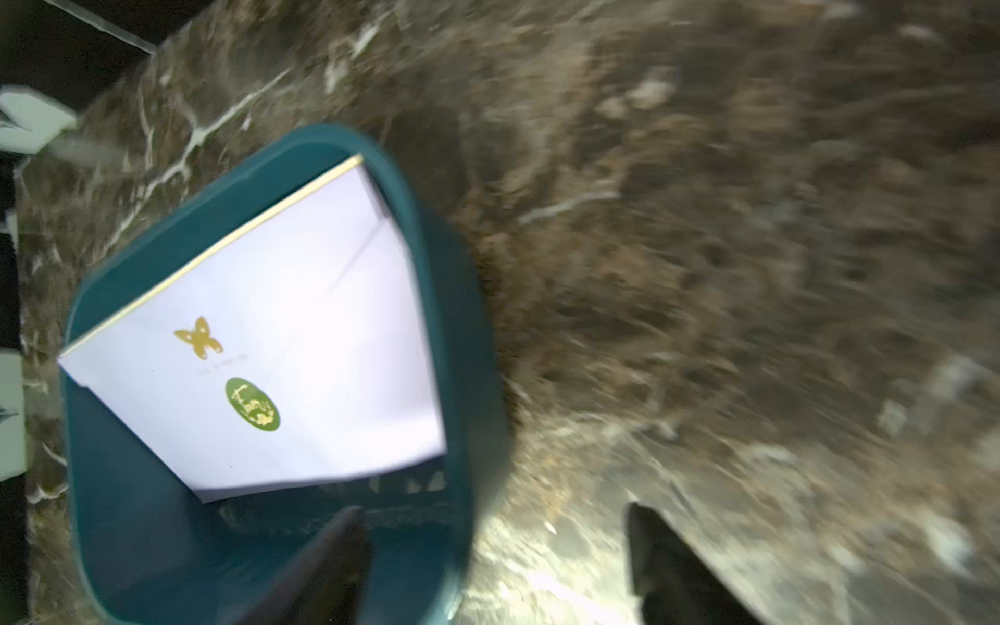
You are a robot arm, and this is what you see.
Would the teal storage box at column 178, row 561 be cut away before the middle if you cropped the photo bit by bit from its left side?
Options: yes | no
yes
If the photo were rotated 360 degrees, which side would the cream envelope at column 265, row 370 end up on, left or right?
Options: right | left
left
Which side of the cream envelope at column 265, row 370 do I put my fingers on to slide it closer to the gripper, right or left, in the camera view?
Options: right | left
left
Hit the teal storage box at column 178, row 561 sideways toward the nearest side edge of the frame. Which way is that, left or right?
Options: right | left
left
